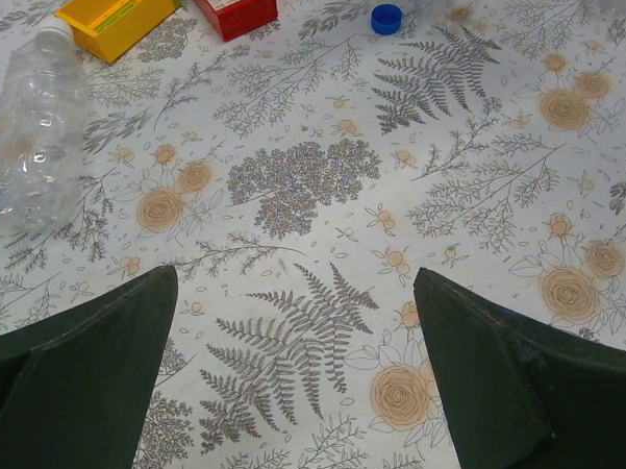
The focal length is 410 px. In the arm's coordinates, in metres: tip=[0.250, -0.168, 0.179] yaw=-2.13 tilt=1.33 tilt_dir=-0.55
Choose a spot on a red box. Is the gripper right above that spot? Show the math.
Red box: pixel (249, 14)
Going straight down, the gripper lands at: (306, 351)
Gap right in the image ≈ -0.058 m
Gap up in the image ≈ 0.320 m
Image right, in the arm's axes = (cos(yaw), sin(yaw)) = (cos(-2.13), sin(-2.13)) = (-0.531, -0.848)
Image up, in the arm's axes = (-sin(yaw), cos(yaw)) = (0.848, -0.531)
Move = gap right × image right + gap up × image up = -0.058 × (-0.531, -0.848) + 0.320 × (0.848, -0.531) = (0.302, -0.121) m
Goal = tip + move = (0.250, -0.168) + (0.302, -0.121) = (0.552, -0.289) m
Length of the move = √(0.302² + (-0.121)²) = 0.325 m
Lined up (within 0.02 m)? 0.325 ≥ 0.02, so no
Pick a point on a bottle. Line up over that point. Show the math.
Bottle: pixel (33, 159)
Going straight down, the gripper lands at: (306, 351)
Gap right in the image ≈ -0.252 m
Gap up in the image ≈ 0.168 m
Image right, in the arm's axes = (cos(yaw), sin(yaw)) = (cos(-2.13), sin(-2.13)) = (-0.531, -0.848)
Image up, in the arm's axes = (-sin(yaw), cos(yaw)) = (0.848, -0.531)
Move = gap right × image right + gap up × image up = -0.252 × (-0.531, -0.848) + 0.168 × (0.848, -0.531) = (0.276, 0.124) m
Goal = tip + move = (0.250, -0.168) + (0.276, 0.124) = (0.526, -0.044) m
Length of the move = √(0.276² + 0.124²) = 0.303 m
Lined up to begin with (within 0.02 m)? 0.303 ≥ 0.02, so no
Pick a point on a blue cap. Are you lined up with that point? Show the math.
Blue cap: pixel (385, 16)
Going straight down, the gripper lands at: (306, 351)
Gap right in the image ≈ 0.079 m
Gap up in the image ≈ 0.323 m
Image right, in the arm's axes = (cos(yaw), sin(yaw)) = (cos(-2.13), sin(-2.13)) = (-0.531, -0.848)
Image up, in the arm's axes = (-sin(yaw), cos(yaw)) = (0.848, -0.531)
Move = gap right × image right + gap up × image up = 0.079 × (-0.531, -0.848) + 0.323 × (0.848, -0.531) = (0.232, -0.239) m
Goal = tip + move = (0.250, -0.168) + (0.232, -0.239) = (0.482, -0.407) m
Length of the move = √(0.232² + (-0.239)²) = 0.333 m
Lined up (within 0.02 m)? 0.333 ≥ 0.02, so no
